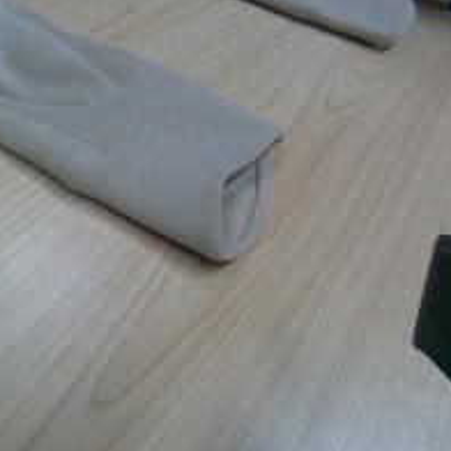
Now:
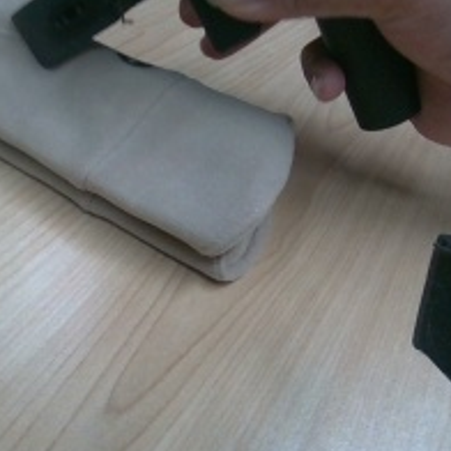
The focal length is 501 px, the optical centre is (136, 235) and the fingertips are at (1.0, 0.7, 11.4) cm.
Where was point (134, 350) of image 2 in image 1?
[121, 341]
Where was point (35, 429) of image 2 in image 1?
[13, 424]
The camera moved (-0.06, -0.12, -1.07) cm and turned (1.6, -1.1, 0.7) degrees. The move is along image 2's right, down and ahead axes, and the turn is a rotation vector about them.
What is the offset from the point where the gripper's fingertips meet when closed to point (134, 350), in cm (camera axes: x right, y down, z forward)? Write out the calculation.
Match in image 1: (121, 341)
Lens distortion: small
With the camera's turn undone = (121, 341) rotated by (-1.6, 1.1, -0.7) degrees = (132, 356)
Disparity in y = 356 - 350 = 6 px, too small to triangulate
Depth by eye ≈ 15.0 cm
Right of the camera = (x - centre x) × depth / focal length = (134 - 136) × 15.0 / 501 = -0.1 cm
Down from the camera = (y - centre y) × depth / focal length = (350 - 235) × 15.0 / 501 = 3.4 cm
Offset = (right, down, depth) - fingertips = (-0.1, 3.4, 15.0) - (1.0, 0.7, 11.4) = (-1.1, 2.7, 3.6) cm
Between the fingers? no
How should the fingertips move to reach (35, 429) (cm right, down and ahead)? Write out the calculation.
Match in image 1: (13, 424)
Lens distortion: small
With the camera's turn undone = (13, 424) rotated by (-1.6, 1.1, -0.7) degrees = (24, 441)
Disparity in y = 441 - 429 = 12 px
Pixels from centre = 441 - 235 = 206 px
Depth = (focal length × move down - pixels from centre × move ahead) / disparity = (501 × (-0.12) - 206 × (-1.07)) / 12 = (-60.12 - (-220.42)) / 12 = 160.3 / 12 = 13.4 cm
Right of the camera = (x - centre x) × depth / focal length = (35 - 136) × 13.4 / 501 = -2.7 cm
Down from the camera = (y - centre y) × depth / focal length = (429 - 235) × 13.4 / 501 = 5.2 cm
Offset = (right, down, depth) - fingertips = (-2.7, 5.2, 13.4) - (1.0, 0.7, 11.4) = (-3.7, 4.5, 2.0) cm
Between the fingers? no
